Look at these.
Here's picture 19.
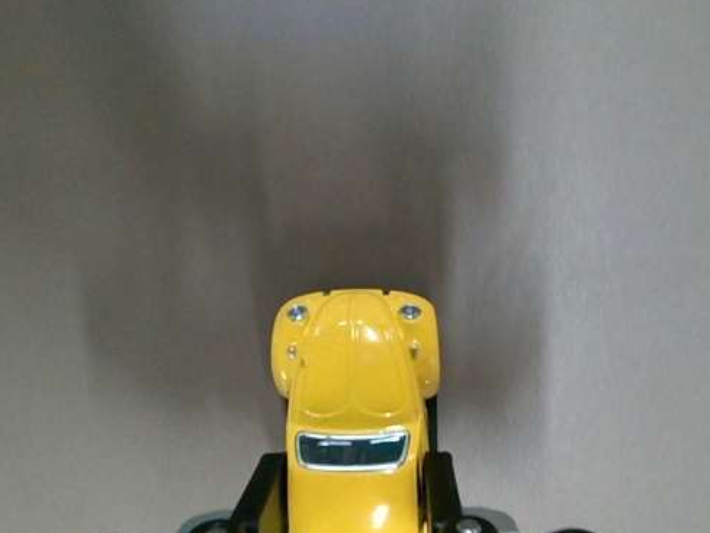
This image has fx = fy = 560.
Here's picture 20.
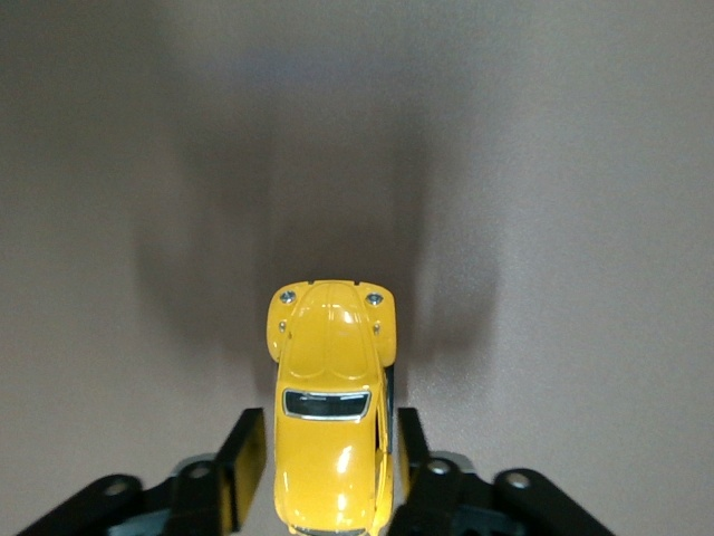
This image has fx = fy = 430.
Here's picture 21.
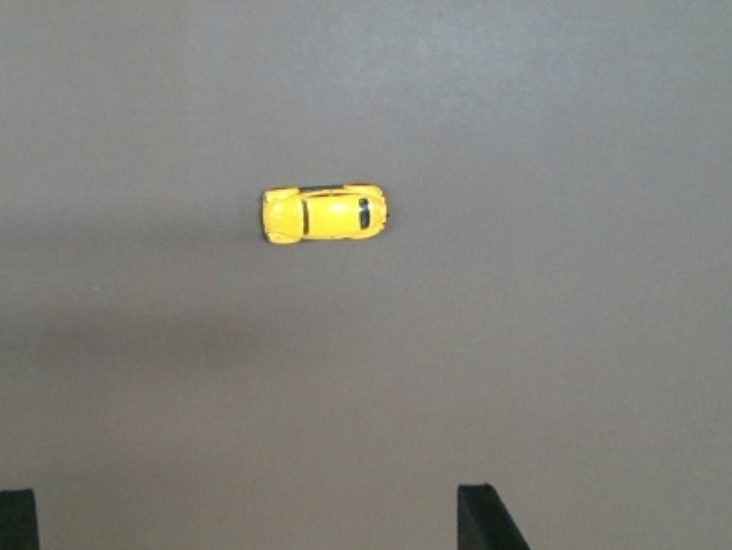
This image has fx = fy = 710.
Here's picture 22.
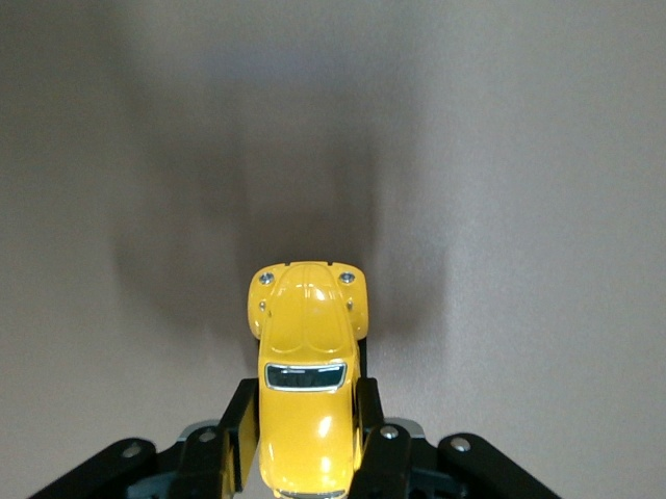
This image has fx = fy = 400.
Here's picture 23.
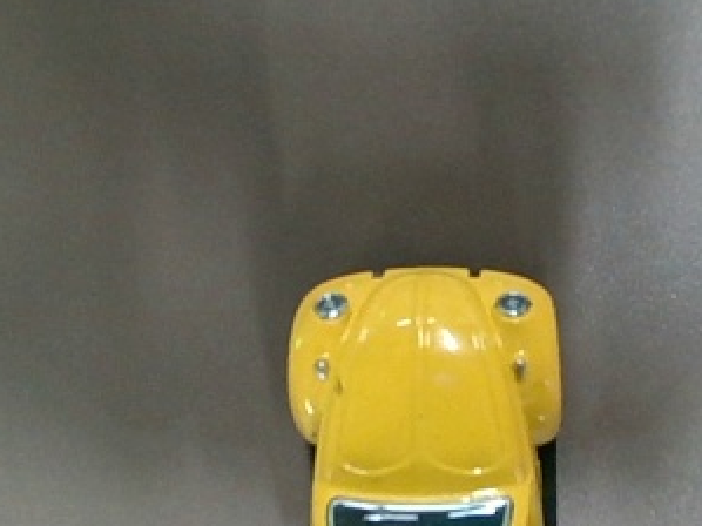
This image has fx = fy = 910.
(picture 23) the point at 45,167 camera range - 17.5 cm
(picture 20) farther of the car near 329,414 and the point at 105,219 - the point at 105,219
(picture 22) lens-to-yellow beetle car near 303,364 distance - 13.4 cm
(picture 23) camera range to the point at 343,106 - 16.4 cm
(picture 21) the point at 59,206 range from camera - 60.8 cm
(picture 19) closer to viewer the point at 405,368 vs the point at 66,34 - the point at 405,368
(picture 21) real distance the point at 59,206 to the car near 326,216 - 24.1 cm
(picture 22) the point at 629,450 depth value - 17.3 cm
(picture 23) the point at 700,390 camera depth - 16.0 cm
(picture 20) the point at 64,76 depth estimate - 15.9 cm
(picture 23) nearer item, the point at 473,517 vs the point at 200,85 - the point at 473,517
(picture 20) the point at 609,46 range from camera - 14.6 cm
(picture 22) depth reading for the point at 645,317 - 16.3 cm
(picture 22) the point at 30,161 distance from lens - 16.4 cm
